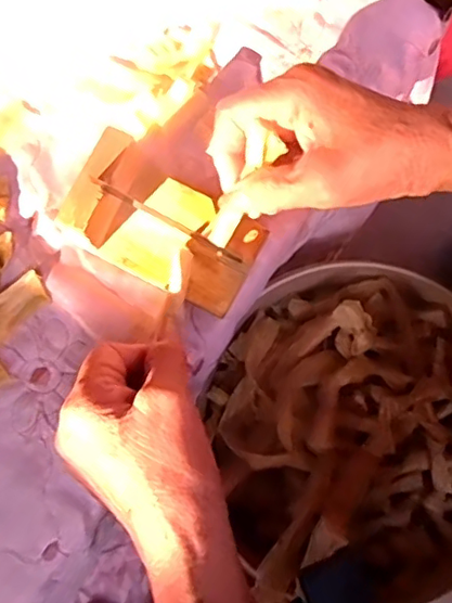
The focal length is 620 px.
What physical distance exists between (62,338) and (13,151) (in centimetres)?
13.3

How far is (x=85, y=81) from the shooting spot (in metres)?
0.414

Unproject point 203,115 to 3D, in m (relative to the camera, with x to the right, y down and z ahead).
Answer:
(-0.015, -0.121, 0.396)

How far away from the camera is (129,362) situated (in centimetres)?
33.5

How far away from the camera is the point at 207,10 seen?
411 mm

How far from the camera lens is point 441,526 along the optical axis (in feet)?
1.569

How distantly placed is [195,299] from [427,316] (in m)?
0.233

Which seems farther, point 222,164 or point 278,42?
point 278,42

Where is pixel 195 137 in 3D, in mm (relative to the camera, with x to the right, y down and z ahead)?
(-19, -106, 396)

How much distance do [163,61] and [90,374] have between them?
219 millimetres

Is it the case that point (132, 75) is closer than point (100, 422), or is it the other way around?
point (100, 422)

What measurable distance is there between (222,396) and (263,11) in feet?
0.963

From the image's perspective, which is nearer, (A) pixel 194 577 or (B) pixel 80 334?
(A) pixel 194 577

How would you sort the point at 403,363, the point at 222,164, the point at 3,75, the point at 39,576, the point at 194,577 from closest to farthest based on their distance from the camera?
1. the point at 194,577
2. the point at 222,164
3. the point at 39,576
4. the point at 3,75
5. the point at 403,363

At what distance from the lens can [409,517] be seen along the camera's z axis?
19.02 inches

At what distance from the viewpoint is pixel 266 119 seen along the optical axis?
12.10 inches

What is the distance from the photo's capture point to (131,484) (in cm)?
28.3

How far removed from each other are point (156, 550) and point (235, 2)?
1.107 feet

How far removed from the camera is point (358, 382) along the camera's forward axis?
1.592 ft

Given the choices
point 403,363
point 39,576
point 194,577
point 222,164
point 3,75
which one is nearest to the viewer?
point 194,577

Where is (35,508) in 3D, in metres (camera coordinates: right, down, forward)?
(-0.111, 0.120, 0.373)

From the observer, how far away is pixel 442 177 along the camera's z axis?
301 millimetres

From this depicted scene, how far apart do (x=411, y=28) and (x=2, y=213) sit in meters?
0.292
